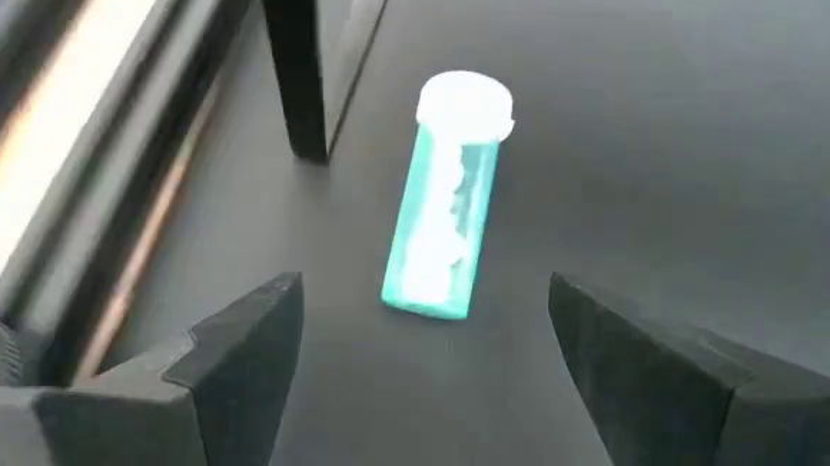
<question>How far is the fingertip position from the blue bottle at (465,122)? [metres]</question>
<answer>I'd put it at 0.05 m.</answer>
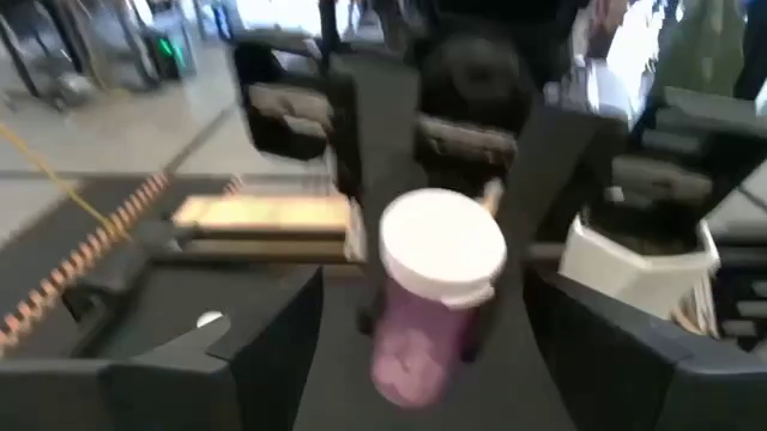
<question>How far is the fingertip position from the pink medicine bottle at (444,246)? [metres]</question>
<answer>I'd put it at 0.03 m.</answer>
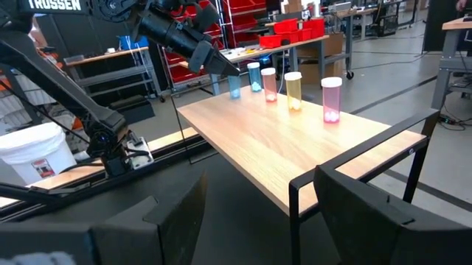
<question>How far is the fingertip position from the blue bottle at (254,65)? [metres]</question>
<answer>I'd put it at 0.45 m.</answer>
